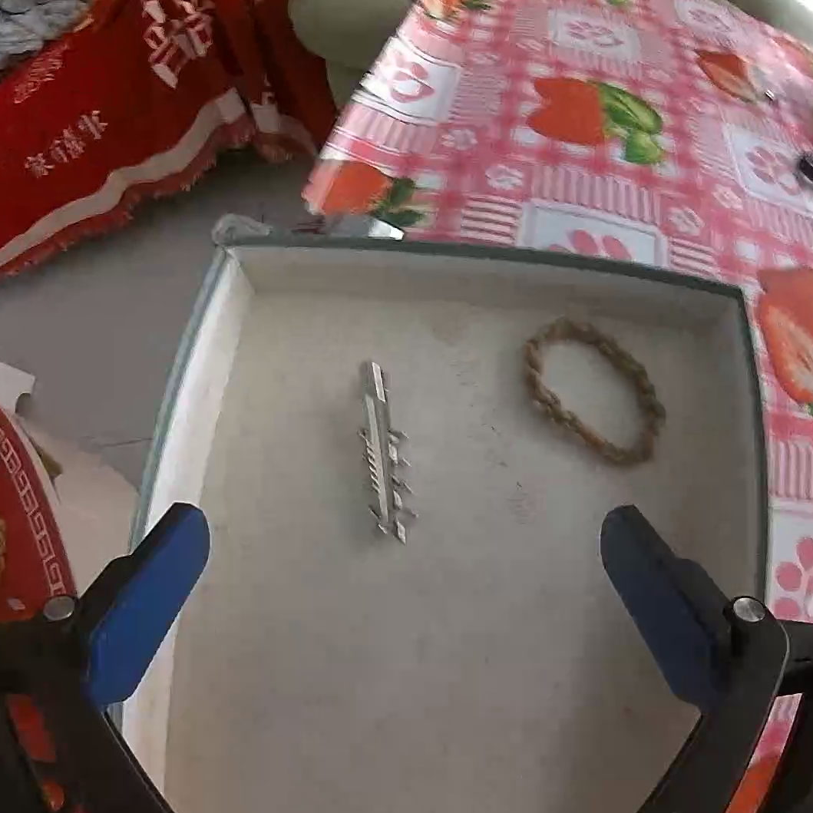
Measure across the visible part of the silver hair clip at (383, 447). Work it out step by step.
True span ≈ 6.6 cm
Edges: (371, 361), (396, 540)
Span in the image = √((396 − 371)² + (540 − 361)²) = 181 px
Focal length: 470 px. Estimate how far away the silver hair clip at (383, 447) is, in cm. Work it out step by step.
Distance = focal length × true span ÷ span in the image = 470 × 6.6 ÷ 181 = 17.1 cm
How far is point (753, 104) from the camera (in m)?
0.242
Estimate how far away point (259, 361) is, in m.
0.190
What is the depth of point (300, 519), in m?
0.163
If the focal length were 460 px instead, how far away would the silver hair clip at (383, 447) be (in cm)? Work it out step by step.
Distance = focal length × true span ÷ span in the image = 460 × 6.6 ÷ 181 = 16.8 cm
